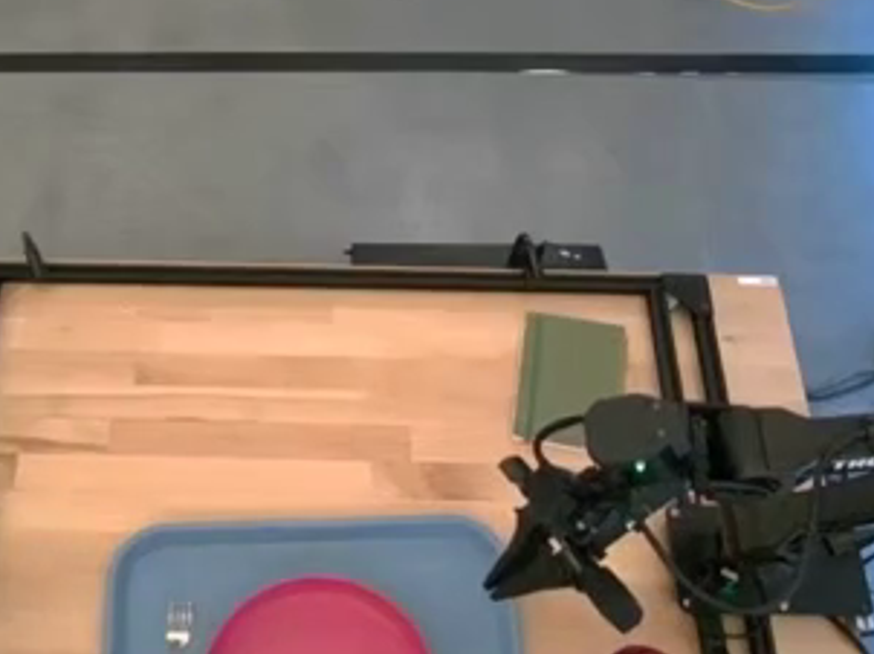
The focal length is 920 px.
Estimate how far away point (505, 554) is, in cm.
83.9
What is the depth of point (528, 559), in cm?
85.0
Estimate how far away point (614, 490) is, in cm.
78.7
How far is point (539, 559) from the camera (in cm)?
80.6
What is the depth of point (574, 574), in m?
0.79
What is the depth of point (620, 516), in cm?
78.9
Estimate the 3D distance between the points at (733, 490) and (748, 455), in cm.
3.0
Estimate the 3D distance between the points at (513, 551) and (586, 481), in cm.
9.1
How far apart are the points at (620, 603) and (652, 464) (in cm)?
11.5
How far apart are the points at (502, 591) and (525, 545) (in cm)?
4.7
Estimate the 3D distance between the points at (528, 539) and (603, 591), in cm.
9.9
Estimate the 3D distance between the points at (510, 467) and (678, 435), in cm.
17.2
